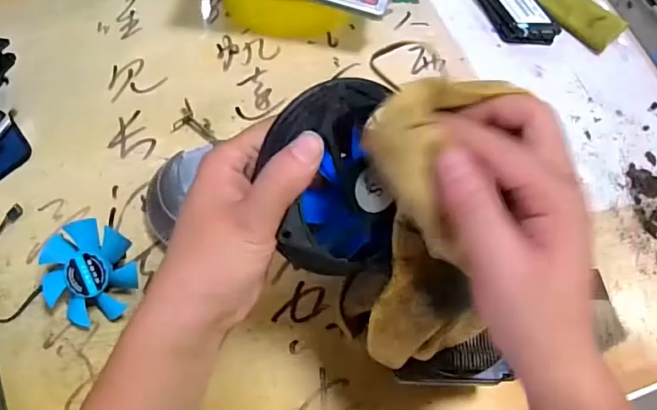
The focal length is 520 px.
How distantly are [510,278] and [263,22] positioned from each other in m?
0.387

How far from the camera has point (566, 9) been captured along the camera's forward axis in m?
0.574

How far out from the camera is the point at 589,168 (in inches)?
18.11

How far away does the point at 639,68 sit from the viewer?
0.558m

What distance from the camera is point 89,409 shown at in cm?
22.8

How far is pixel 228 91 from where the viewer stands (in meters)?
0.448

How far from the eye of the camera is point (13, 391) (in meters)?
0.297

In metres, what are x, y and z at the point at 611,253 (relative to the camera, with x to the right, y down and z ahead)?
(0.255, 0.036, 0.417)

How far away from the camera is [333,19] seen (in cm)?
50.6

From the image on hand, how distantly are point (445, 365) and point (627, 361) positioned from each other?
0.609 feet

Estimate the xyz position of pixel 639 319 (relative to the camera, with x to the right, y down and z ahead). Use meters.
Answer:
(0.271, 0.090, 0.385)

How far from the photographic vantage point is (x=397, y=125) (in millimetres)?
208

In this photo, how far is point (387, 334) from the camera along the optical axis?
0.278m

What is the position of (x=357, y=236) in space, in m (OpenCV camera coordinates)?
(0.015, 0.016, 0.266)
